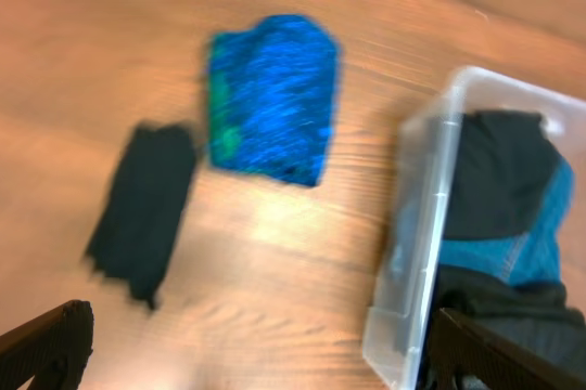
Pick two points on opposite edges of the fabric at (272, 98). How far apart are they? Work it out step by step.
Real size ≈ 15.5 cm
Opposite edges: (210, 93), (333, 103)
Size in the image = √((333 − 210)² + (103 − 93)²) = 123 px
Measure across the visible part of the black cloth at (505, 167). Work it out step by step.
Real size ≈ 15.3 cm
Opposite edges: (494, 238), (515, 112)
Size in the image = √((515 − 494)² + (238 − 112)²) = 128 px
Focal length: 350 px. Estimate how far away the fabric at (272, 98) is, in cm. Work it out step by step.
Depth = focal length × real size ÷ size in the image = 350 × 15.5 ÷ 123 = 44.1 cm
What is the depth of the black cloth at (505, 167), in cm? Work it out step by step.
Depth = focal length × real size ÷ size in the image = 350 × 15.3 ÷ 128 = 41.8 cm
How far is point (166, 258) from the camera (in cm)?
43.3
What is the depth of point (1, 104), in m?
0.44
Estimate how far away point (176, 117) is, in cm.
46.8
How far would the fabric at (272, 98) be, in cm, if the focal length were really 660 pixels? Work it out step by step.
Depth = focal length × real size ÷ size in the image = 660 × 15.5 ÷ 123 = 83.2 cm
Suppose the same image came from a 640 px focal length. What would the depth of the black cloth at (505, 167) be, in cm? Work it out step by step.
Depth = focal length × real size ÷ size in the image = 640 × 15.3 ÷ 128 = 76.5 cm
